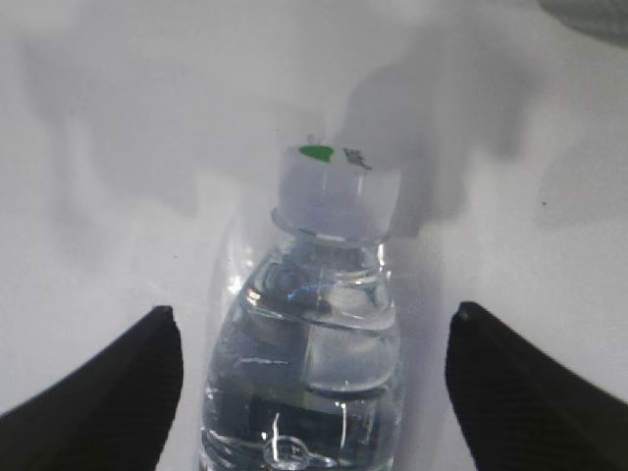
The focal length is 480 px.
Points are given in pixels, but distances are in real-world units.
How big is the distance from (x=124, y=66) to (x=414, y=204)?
10.3cm

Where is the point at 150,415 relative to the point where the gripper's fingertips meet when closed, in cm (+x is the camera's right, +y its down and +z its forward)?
(-3.2, 1.5, -2.2)

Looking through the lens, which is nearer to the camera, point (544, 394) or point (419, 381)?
point (544, 394)

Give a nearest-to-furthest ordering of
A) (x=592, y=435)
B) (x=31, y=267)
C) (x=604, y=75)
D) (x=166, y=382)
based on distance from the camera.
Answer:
(x=592, y=435)
(x=166, y=382)
(x=604, y=75)
(x=31, y=267)

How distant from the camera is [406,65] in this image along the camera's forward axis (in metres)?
0.142

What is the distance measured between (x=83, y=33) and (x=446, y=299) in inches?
5.75

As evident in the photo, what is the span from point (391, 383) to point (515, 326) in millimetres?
47

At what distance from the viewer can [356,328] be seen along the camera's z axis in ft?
0.519

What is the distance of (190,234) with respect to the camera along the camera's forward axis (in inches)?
6.70

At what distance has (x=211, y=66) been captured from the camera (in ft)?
0.493

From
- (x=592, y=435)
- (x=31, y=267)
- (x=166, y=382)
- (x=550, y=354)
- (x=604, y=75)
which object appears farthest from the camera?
(x=31, y=267)

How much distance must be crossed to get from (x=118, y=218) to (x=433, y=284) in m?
0.113

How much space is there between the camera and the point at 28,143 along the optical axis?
0.553 ft

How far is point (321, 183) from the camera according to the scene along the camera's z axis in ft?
0.492

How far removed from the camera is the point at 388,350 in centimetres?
16.7

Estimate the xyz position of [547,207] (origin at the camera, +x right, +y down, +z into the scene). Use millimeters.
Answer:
(71, -3, 149)

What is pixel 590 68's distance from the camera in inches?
5.31

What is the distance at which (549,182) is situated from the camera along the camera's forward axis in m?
0.146

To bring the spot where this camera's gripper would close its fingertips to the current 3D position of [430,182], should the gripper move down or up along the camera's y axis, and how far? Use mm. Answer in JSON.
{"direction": "up", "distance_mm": 36}

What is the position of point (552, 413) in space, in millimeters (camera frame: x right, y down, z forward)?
(36, 30, 73)

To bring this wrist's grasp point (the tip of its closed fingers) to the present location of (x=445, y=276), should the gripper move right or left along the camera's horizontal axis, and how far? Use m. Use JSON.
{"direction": "right", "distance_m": 0.045}

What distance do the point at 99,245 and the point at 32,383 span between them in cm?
7.6

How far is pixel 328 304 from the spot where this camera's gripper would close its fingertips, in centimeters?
3.4

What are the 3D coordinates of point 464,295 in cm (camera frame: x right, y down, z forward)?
(5.0, 2.7, 16.2)

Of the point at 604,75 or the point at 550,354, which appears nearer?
the point at 604,75

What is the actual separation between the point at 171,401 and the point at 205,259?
68mm

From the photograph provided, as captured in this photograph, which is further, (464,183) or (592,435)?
(464,183)
